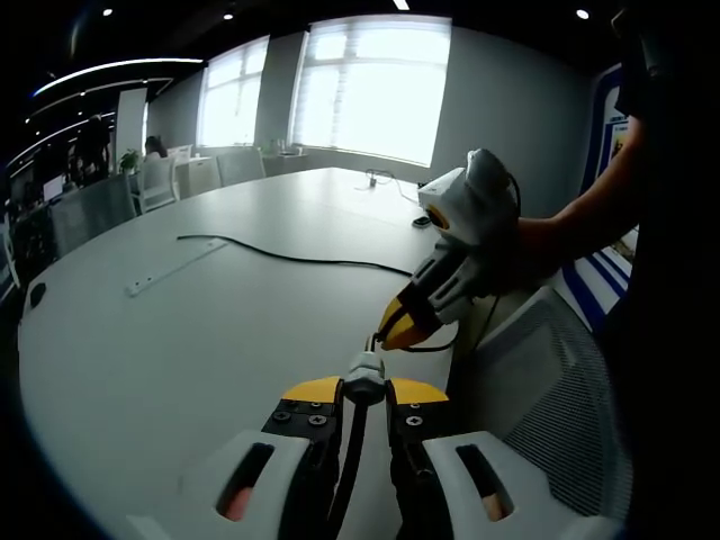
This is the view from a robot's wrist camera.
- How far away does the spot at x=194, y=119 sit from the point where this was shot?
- 3075 mm
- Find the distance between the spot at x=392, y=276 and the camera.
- 528 mm
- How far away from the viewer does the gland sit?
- 109 mm
